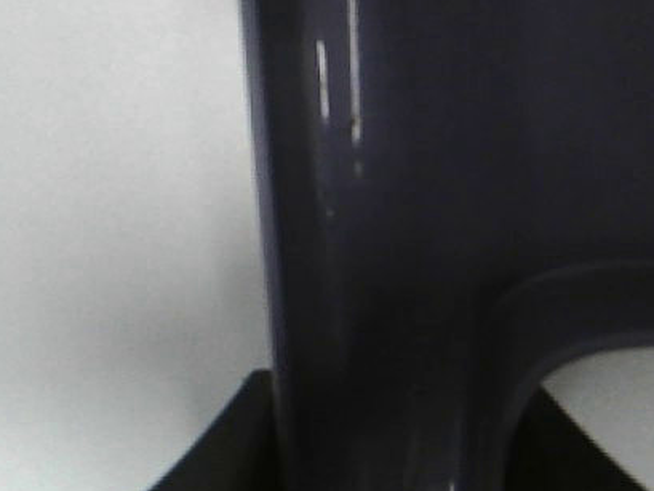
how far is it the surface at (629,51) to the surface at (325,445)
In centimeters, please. around 7.1 cm
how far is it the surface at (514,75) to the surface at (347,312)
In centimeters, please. around 4.1 cm
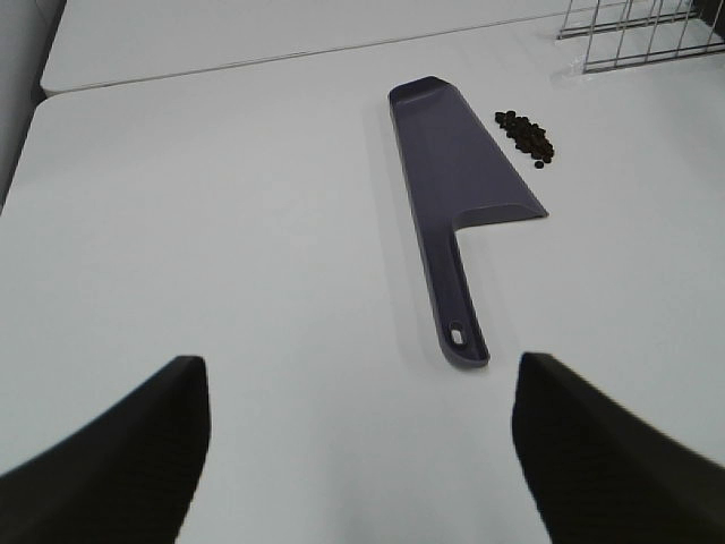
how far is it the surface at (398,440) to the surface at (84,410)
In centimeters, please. around 22.4 cm
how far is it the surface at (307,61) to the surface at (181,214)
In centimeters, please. around 27.9 cm
